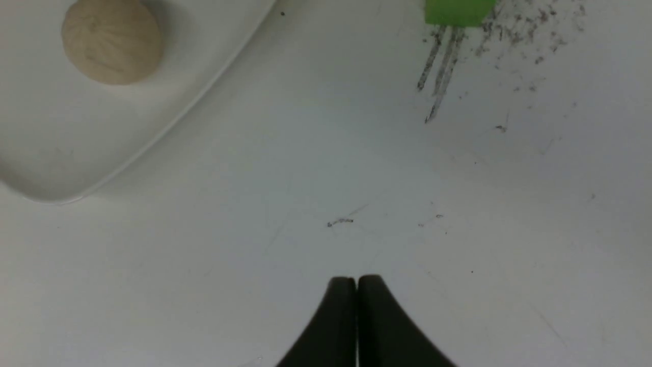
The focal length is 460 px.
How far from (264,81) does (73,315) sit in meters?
0.182

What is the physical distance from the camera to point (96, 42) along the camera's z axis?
0.817ft

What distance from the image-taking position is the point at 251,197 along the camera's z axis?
28.8 cm

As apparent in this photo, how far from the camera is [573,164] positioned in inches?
11.88

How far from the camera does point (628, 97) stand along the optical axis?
30.8cm

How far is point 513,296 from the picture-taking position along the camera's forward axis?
0.292 m

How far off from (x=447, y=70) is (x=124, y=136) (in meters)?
0.209

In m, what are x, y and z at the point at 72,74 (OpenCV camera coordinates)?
(-0.162, -0.072, 0.286)

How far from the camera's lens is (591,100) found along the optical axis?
30.6 centimetres

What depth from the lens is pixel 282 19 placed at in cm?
30.0

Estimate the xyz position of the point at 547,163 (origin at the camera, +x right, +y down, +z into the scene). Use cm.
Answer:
(13.7, -1.9, 30.1)

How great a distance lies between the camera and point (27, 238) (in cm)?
27.8

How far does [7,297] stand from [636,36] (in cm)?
43.3

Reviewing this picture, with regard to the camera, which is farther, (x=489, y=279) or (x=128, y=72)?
(x=489, y=279)

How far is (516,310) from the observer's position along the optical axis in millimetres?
291

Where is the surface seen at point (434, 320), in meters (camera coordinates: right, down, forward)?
(0.061, 0.080, 0.288)

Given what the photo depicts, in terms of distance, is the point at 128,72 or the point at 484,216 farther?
the point at 484,216

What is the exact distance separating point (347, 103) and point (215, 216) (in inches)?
4.33

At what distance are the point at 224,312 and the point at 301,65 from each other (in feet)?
0.532

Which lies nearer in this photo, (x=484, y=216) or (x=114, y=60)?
(x=114, y=60)

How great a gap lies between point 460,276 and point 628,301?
0.109 m
